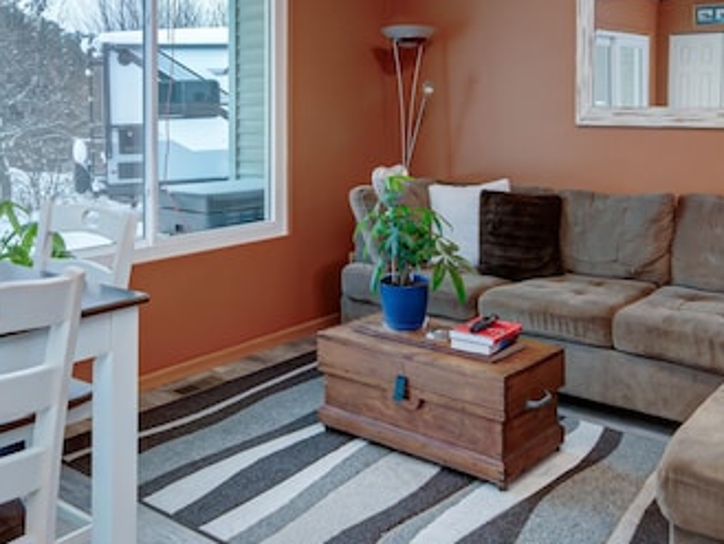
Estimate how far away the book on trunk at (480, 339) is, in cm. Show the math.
Edges: (448, 335), (521, 333)
True size ≈ 25.5 cm
Size in pixels = √((521 − 448)² + (335 − 333)²) = 73 px
Focal length ≈ 830 px
Depth = focal length × true size / size in pixels = 830 × 25.5 / 73 = 289.9 cm
